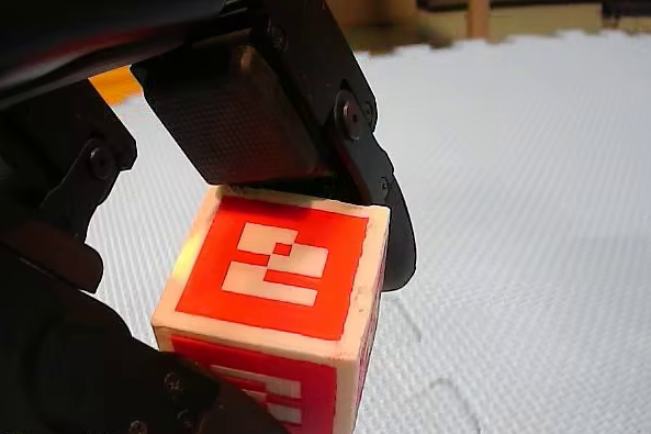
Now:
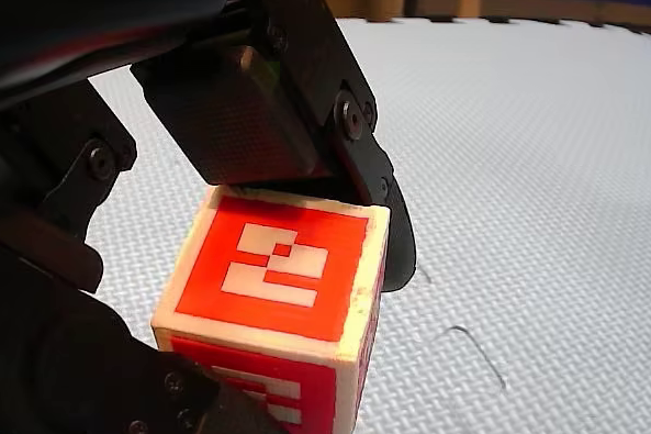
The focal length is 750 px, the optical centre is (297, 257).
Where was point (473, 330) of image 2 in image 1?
[455, 381]
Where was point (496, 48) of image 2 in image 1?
[492, 75]
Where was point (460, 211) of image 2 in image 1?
[450, 263]
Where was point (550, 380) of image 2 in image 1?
[519, 423]
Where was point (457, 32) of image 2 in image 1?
[457, 59]
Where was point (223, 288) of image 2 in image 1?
moved
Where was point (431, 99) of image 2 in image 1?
[428, 142]
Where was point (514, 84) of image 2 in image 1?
[507, 115]
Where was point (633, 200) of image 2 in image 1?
[612, 234]
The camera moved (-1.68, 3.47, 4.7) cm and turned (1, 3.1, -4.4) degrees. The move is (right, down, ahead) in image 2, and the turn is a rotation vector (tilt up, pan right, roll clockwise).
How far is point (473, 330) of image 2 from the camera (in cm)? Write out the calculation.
Same point in image 1: (455, 381)
Lens distortion: small
Corrected for the turn = (455, 381) rotated by (-1, -3.1, 4.4) degrees = (403, 403)
Parallax in y = 403 − 330 = 73 px
Pixels from centre = 403 − 257 = 146 px
Depth = (focal length × move down − pixels from centre × move ahead) ÷ parallax = (750 × 3.47 − 146 × 4.7) ÷ 73 = (2602.5 − 686.2) ÷ 73 = 1916.3 ÷ 73 = 26.3 cm
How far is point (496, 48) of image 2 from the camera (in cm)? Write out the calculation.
Same point in image 1: (492, 75)
Lens distortion: too large to triangulate
Depth by eye ≈ 55.0 cm
